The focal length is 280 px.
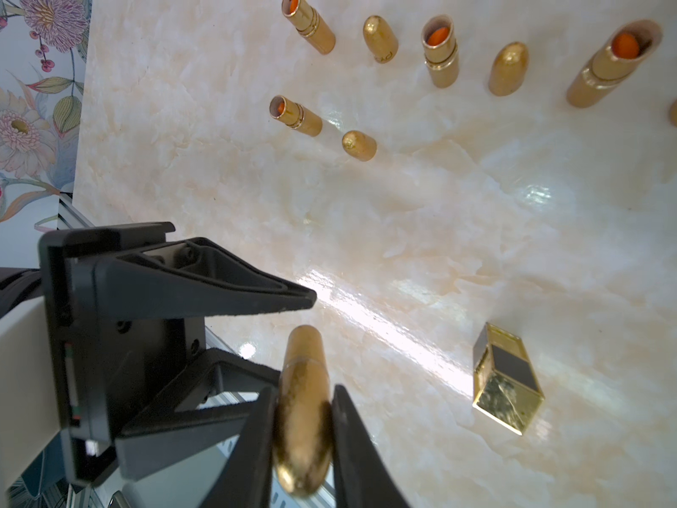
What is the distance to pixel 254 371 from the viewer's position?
0.148m

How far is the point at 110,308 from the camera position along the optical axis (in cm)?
8.8

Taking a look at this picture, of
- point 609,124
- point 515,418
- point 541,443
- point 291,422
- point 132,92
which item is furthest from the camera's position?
point 132,92

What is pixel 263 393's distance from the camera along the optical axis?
90 millimetres

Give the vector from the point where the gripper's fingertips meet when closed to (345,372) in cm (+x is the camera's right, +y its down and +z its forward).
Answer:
(1.6, 5.5, 17.7)

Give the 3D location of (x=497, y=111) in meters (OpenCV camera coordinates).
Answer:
(0.107, -0.091, 0.206)

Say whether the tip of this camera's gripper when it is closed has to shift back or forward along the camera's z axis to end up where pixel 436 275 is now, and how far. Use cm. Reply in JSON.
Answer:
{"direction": "forward", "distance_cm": 13.7}

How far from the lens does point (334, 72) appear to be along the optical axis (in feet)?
0.813

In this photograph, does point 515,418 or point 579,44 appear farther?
point 579,44

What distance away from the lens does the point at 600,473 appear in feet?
0.684

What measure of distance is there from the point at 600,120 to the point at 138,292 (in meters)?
0.258

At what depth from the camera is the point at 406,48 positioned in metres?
0.224

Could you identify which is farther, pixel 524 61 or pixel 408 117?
pixel 408 117

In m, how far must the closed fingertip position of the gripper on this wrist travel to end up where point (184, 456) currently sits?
0.056

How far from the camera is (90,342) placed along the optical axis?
9.0cm

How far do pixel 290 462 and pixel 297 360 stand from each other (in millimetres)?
32

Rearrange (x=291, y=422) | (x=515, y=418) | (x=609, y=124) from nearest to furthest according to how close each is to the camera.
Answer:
(x=291, y=422) → (x=515, y=418) → (x=609, y=124)

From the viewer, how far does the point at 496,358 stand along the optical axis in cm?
17.0

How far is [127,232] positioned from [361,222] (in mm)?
180

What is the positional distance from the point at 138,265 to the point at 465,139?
0.218 meters

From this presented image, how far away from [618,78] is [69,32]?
69.9 cm

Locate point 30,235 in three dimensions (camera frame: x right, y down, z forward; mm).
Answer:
(-600, -32, 477)

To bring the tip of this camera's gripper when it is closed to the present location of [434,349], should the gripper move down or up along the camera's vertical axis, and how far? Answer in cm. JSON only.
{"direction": "down", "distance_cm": 2.2}

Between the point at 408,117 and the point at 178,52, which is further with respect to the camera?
the point at 178,52

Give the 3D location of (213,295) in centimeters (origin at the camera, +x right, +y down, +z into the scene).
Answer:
(-4.5, 1.4, 9.6)

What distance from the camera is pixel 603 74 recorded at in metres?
0.154

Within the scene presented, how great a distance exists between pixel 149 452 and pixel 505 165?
0.247 m
